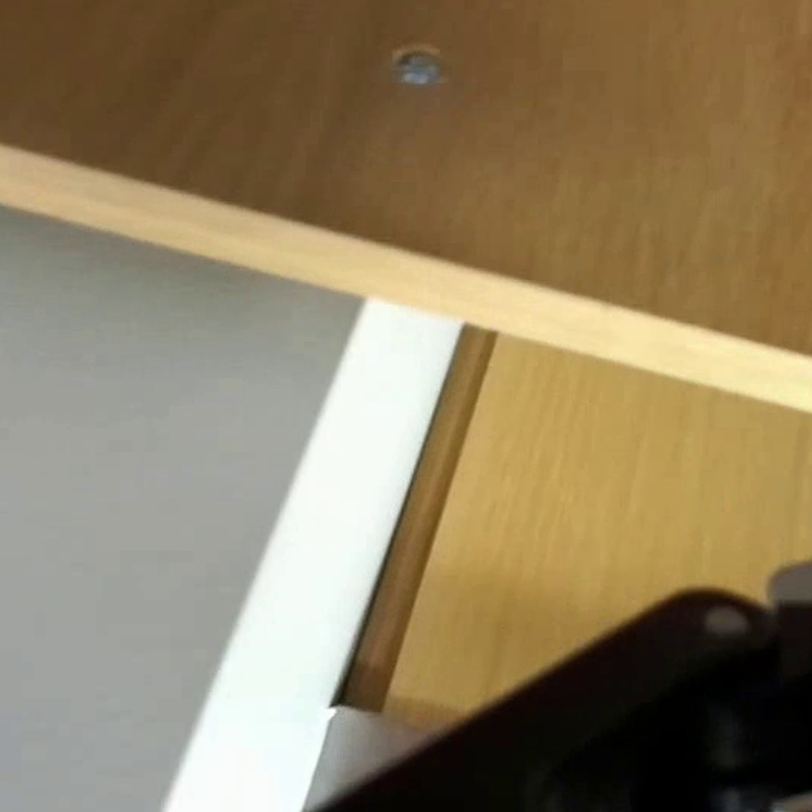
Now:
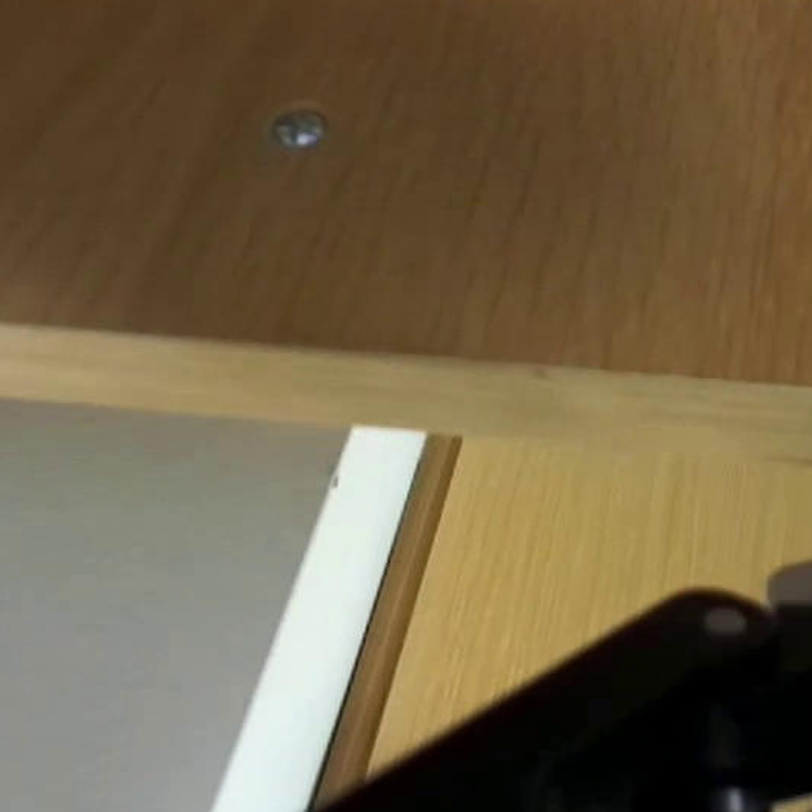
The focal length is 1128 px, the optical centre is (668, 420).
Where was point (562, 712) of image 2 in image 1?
on the gripper
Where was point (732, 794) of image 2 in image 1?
on the gripper
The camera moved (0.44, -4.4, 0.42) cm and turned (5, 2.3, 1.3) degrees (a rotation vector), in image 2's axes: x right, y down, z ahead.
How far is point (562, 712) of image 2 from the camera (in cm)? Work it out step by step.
Same point in image 1: it moves with the camera, so can't triangulate
Depth ≈ 10.5 cm
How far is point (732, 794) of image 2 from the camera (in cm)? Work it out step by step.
Same point in image 1: it moves with the camera, so can't triangulate
Depth ≈ 12.3 cm
